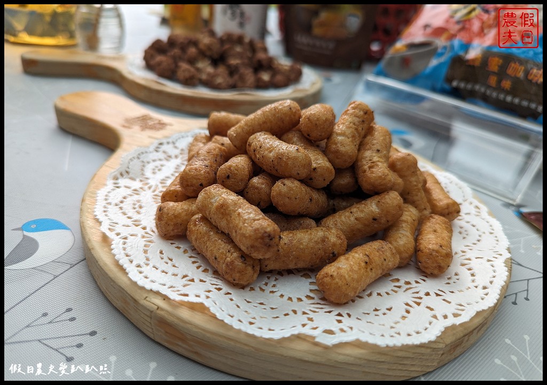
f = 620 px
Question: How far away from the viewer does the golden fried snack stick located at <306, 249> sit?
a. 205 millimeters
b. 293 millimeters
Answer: b

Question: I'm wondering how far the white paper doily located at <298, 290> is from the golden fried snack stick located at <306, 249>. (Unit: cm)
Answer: 1.9 centimeters

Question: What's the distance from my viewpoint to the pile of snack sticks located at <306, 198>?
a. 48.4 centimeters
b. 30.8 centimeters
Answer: b

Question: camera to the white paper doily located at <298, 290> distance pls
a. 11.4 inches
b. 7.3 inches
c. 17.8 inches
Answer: a

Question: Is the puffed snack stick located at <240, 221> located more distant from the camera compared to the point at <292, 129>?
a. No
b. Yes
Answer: a

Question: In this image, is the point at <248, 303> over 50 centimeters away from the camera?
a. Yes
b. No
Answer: b

